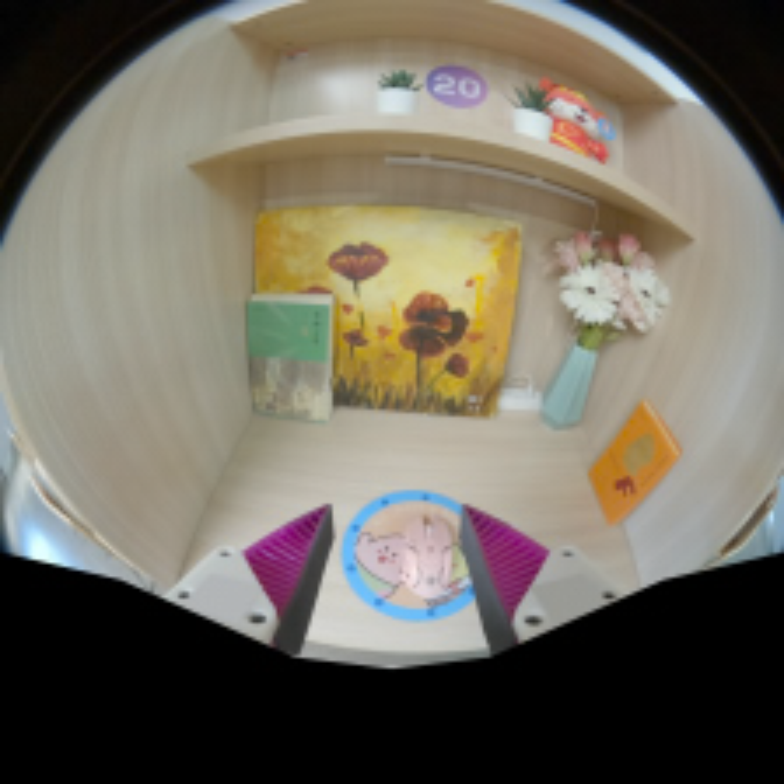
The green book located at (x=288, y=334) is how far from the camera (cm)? 53.0 centimeters.
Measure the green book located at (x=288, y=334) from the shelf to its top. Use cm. 23.2 centimeters.
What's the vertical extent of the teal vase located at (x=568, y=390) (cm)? 19.1 centimeters.
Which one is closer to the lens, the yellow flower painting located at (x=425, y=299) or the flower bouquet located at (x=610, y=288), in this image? The flower bouquet.
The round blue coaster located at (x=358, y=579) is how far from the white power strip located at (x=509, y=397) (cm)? 49.6 centimeters.
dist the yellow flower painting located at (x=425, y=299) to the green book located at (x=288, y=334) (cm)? 25.5 centimeters.
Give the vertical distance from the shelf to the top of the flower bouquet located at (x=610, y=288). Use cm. 41.5 centimeters.
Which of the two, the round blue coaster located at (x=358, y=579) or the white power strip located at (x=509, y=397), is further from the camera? The white power strip.
